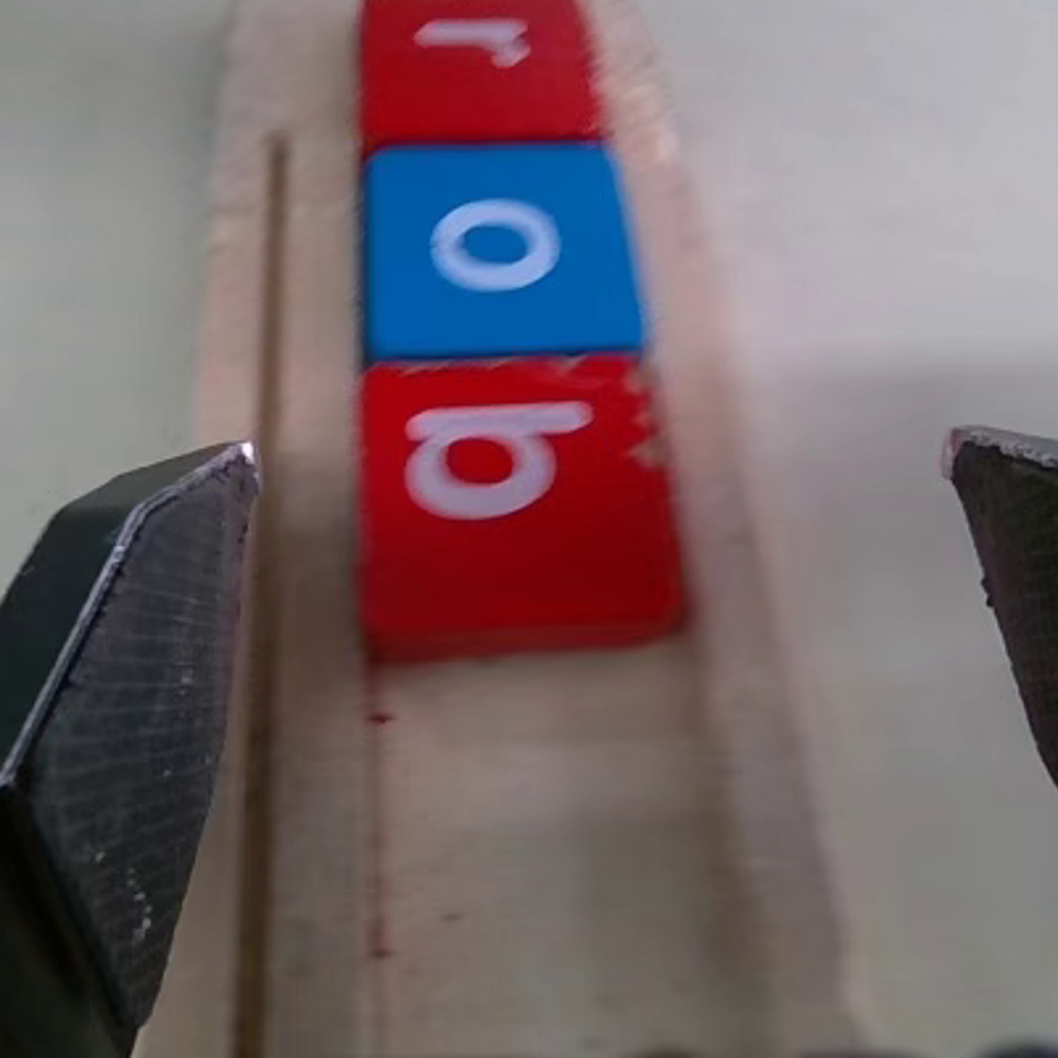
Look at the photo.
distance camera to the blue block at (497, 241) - 5 inches
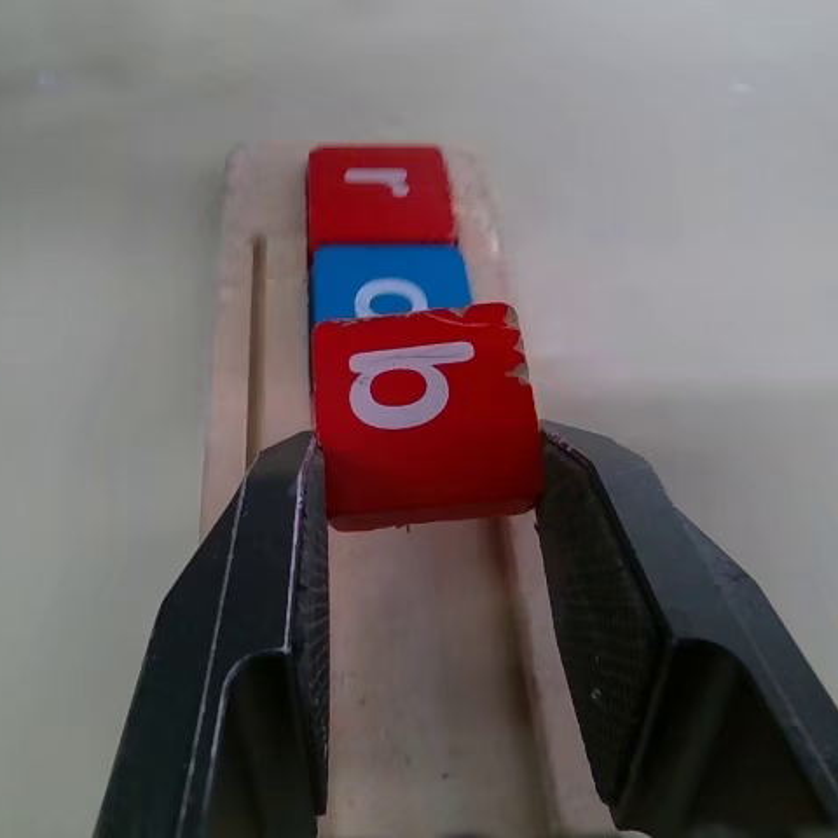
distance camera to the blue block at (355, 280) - 6 inches
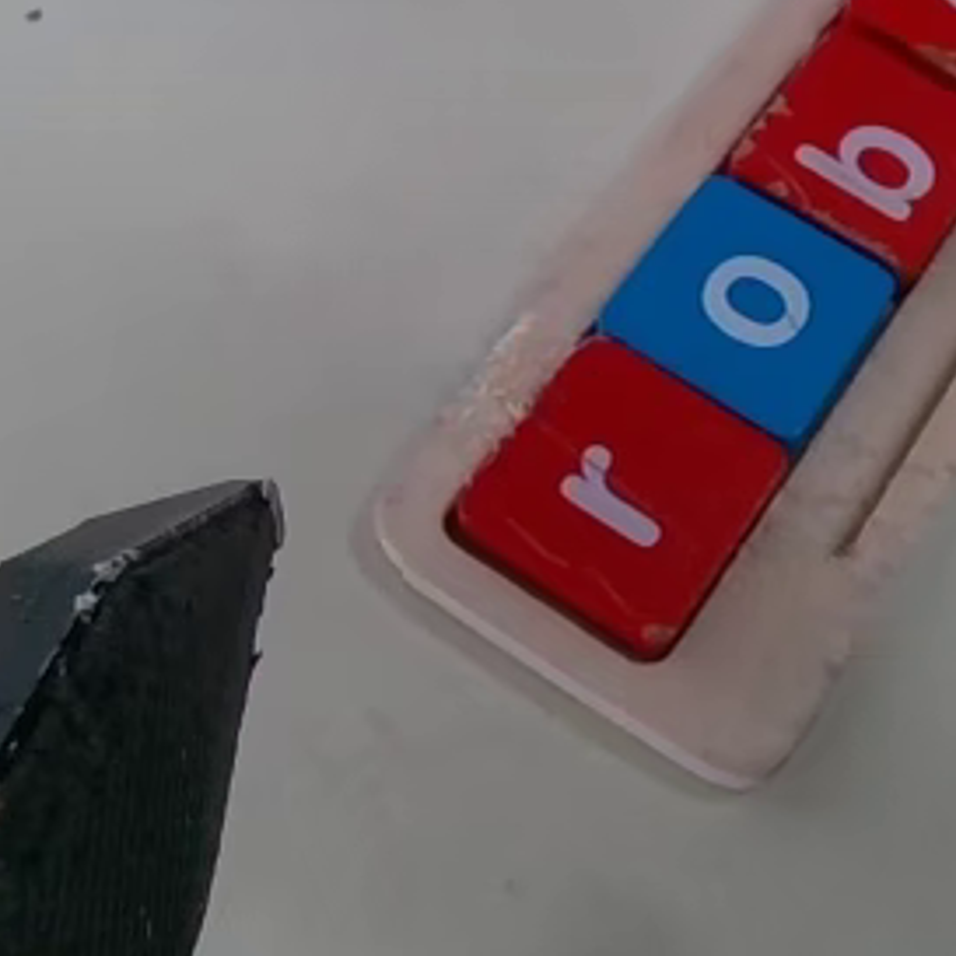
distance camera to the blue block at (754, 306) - 7 inches
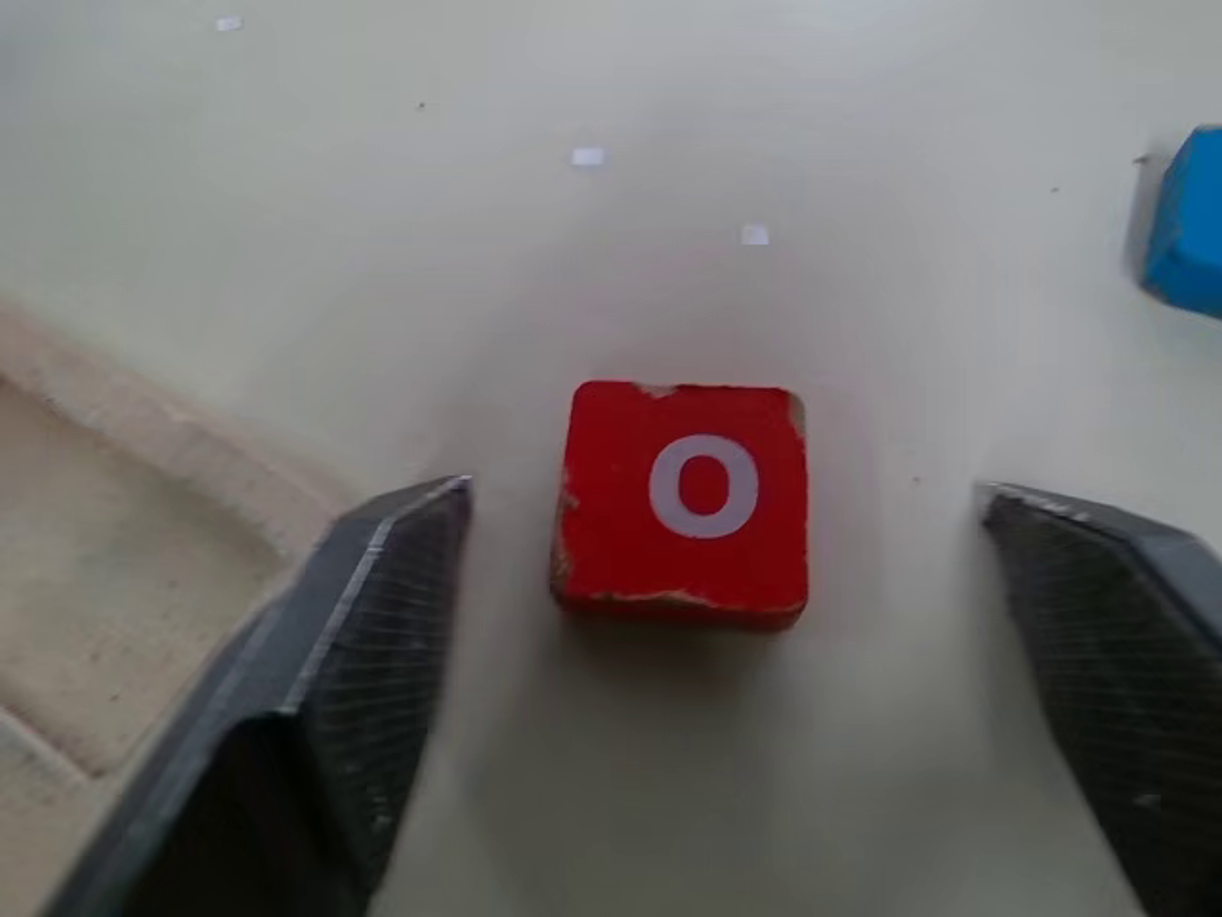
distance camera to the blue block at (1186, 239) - 4 inches
